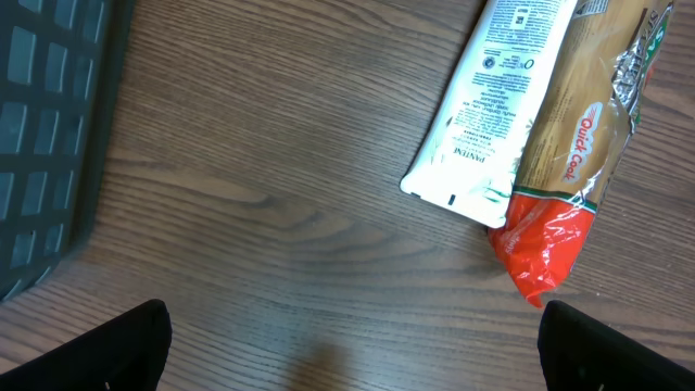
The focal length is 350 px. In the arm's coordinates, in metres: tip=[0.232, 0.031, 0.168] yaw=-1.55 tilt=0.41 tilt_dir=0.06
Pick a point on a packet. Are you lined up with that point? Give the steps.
Packet: pixel (588, 121)
Where the gripper would land: (352, 229)
Offset right in the picture: about 0.141 m
Offset up in the picture: about 0.075 m
Picture right, in the arm's axes = (cos(yaw), sin(yaw)) = (cos(-1.55), sin(-1.55)) = (0.021, -1.000)
Picture up, in the arm's axes = (-sin(yaw), cos(yaw)) = (1.000, 0.021)
Move = offset right * picture right + offset up * picture up = 0.141 * (0.021, -1.000) + 0.075 * (1.000, 0.021) = (0.078, -0.139) m
Target = tip + move = (0.232, 0.031) + (0.078, -0.139) = (0.310, -0.108) m
Length of the move = sqrt(0.078^2 + (-0.139)^2) = 0.159 m
Lined up (within 0.02 m)? 0.159 >= 0.02, so no
